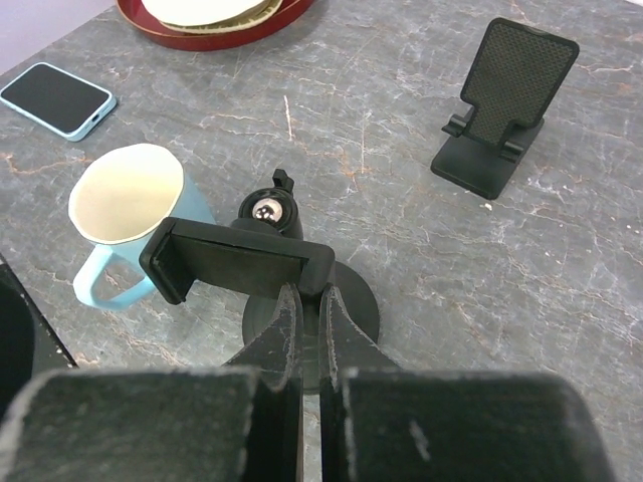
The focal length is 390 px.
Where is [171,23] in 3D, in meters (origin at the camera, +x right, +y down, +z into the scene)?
(-0.171, -0.251, 0.448)

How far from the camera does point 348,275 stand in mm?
324

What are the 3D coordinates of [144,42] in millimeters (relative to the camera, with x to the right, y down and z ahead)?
(-239, -271, 529)

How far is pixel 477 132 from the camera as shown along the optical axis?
347mm

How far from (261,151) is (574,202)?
1.007 ft

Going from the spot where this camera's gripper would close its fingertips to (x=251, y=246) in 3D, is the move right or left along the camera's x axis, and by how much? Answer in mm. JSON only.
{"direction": "left", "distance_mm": 24}

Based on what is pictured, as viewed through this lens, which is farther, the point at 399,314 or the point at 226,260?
the point at 399,314

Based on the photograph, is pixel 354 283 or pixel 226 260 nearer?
pixel 226 260

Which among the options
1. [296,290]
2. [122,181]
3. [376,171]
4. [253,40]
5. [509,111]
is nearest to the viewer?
[296,290]

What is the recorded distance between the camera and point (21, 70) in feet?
1.742

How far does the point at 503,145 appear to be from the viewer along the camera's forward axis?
0.339m

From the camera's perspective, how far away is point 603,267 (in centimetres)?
32.5

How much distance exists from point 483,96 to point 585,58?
20.7 centimetres

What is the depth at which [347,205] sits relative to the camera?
0.378m

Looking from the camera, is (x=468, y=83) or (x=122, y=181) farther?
(x=468, y=83)

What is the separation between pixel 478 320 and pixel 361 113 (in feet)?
0.811

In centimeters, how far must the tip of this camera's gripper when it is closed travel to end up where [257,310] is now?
18.0

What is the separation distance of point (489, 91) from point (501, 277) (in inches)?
6.12

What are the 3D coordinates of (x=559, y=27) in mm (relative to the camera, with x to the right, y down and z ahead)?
(283, -254, 460)

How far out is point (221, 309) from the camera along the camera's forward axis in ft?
1.122

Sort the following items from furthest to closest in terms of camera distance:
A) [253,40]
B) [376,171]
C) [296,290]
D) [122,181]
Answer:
[253,40], [376,171], [122,181], [296,290]

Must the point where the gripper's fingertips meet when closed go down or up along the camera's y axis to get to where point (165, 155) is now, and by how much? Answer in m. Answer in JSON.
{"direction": "up", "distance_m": 0.083}

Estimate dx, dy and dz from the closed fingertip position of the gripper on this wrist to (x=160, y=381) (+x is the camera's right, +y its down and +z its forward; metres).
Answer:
(-0.012, -0.009, -0.115)

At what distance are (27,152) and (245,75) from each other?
27.1 centimetres

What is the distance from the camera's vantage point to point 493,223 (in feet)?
1.158

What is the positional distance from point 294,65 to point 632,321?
42.6 cm

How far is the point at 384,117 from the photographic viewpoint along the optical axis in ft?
1.388
